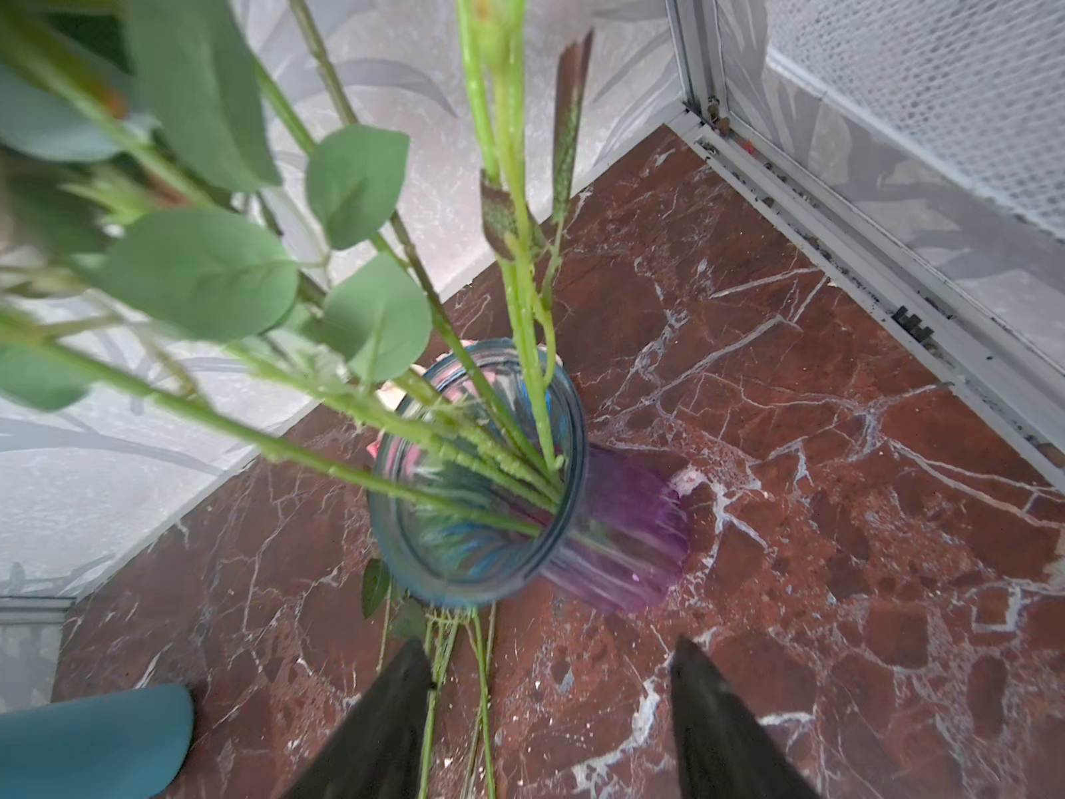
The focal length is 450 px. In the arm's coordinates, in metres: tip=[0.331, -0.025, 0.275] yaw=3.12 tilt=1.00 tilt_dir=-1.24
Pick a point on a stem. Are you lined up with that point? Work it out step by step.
Stem: pixel (73, 359)
Where the gripper would land, going straight down: (720, 637)
Error right in the picture ≈ -0.104 m
Error up in the picture ≈ 0.067 m
Picture right, in the arm's axes = (cos(yaw), sin(yaw)) = (cos(3.12), sin(3.12)) = (-1.000, 0.022)
Picture up, in the arm's axes = (-sin(yaw), cos(yaw)) = (-0.022, -1.000)
Move = error right × picture right + error up × picture up = -0.104 × (-1.000, 0.022) + 0.067 × (-0.022, -1.000) = (0.103, -0.069) m
New position = tip + move = (0.331, -0.025) + (0.103, -0.069) = (0.434, -0.094) m
Distance to move = √(0.103² + (-0.069)²) = 0.124 m
Lined up (within 0.02 m)? 0.124 ≥ 0.02, so no
